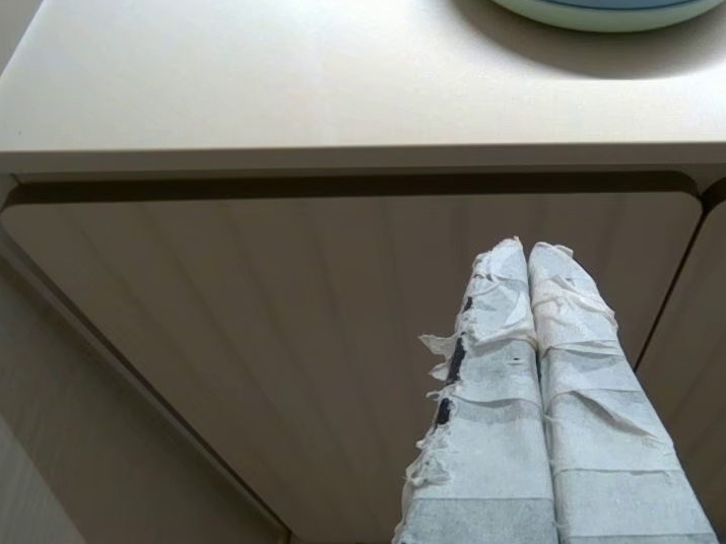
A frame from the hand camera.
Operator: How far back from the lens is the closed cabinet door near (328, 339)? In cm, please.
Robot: 52.2
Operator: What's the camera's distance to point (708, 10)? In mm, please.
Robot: 364
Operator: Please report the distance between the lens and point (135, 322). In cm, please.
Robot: 52.5
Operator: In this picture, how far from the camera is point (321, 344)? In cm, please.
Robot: 52.9
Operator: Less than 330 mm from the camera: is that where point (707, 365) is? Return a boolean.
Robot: False
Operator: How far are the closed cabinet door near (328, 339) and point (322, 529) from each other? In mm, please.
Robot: 602
